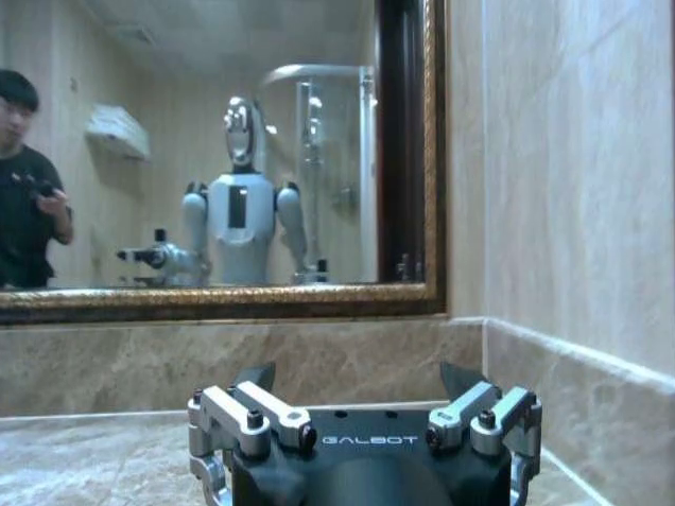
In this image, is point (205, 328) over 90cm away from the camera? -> No
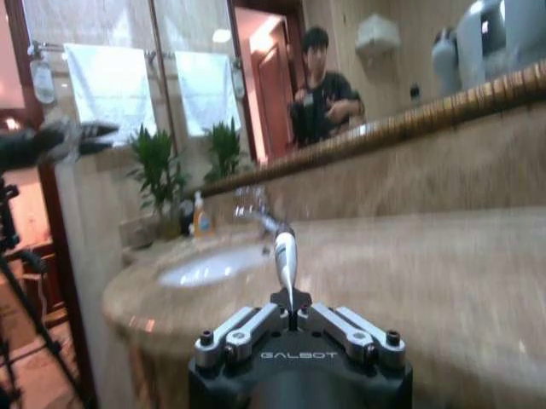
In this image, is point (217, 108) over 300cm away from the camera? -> No
